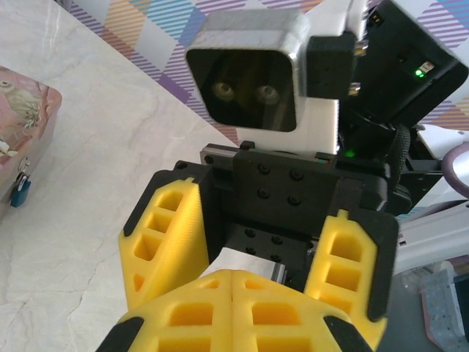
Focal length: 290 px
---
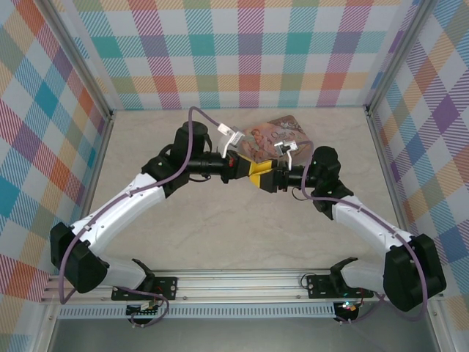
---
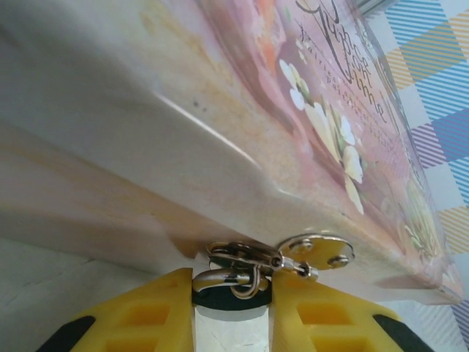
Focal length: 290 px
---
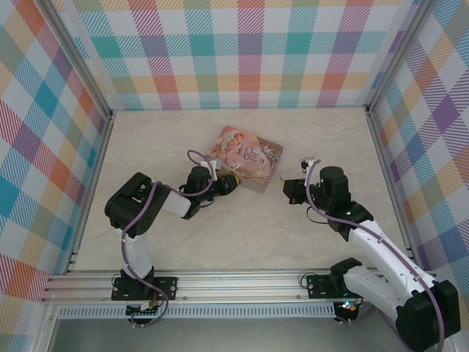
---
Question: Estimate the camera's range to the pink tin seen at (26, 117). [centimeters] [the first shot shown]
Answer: 33.3

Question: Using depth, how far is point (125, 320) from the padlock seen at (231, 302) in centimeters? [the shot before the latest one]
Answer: 3.0

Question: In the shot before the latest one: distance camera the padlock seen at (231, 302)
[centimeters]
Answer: 8.3

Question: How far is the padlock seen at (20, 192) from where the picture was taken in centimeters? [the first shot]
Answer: 32.9

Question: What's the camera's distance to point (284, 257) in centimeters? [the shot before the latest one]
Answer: 6.8

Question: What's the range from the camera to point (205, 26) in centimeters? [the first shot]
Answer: 10.5

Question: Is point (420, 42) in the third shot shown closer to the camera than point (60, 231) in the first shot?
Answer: No

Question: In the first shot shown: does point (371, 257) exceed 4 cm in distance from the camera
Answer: Yes

